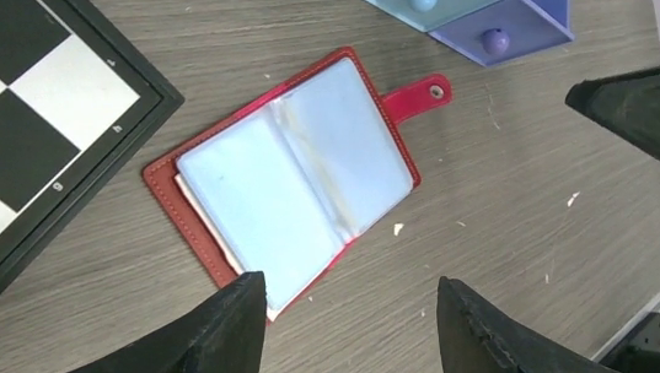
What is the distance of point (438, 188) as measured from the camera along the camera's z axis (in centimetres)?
38.7

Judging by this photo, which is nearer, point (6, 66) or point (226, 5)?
point (6, 66)

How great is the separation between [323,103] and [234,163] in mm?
71

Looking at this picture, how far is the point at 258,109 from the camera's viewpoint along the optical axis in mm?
296

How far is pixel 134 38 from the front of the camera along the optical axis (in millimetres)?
269

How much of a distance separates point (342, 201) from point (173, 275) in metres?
0.106

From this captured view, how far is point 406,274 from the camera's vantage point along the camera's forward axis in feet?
1.179

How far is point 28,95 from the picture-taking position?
22.0 cm

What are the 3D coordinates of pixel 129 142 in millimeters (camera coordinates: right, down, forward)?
(-88, -19, 240)

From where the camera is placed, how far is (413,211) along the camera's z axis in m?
0.370

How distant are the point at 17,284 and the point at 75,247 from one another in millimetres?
27

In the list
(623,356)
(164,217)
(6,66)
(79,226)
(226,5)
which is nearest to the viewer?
(6,66)

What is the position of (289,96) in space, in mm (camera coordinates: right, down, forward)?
(-23, -51, 307)

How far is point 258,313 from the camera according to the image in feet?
0.436

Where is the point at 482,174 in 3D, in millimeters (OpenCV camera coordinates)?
(122, -9, 419)

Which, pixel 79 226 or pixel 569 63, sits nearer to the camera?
pixel 79 226

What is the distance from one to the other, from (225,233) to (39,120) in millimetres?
96

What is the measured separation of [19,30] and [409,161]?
0.232 meters

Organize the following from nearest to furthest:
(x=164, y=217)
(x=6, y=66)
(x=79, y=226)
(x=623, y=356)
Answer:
1. (x=6, y=66)
2. (x=79, y=226)
3. (x=164, y=217)
4. (x=623, y=356)

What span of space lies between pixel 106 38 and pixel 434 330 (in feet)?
0.893

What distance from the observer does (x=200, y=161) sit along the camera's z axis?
26.9cm

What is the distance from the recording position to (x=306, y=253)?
30.1cm

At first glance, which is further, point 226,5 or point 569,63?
point 569,63
